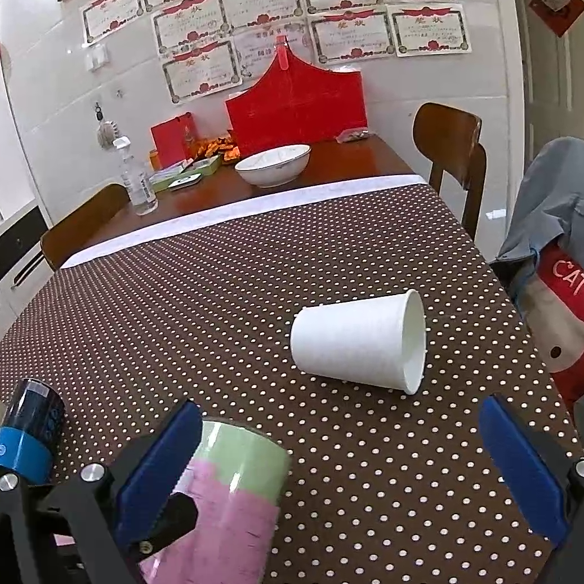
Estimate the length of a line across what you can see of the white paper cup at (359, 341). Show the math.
Actual span: about 10.2 cm
Opposite edges: (290, 341), (425, 341)
Span in pixels = 425 - 290 = 135 px
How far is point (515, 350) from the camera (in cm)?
25.8
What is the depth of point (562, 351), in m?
0.453
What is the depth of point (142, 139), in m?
1.085
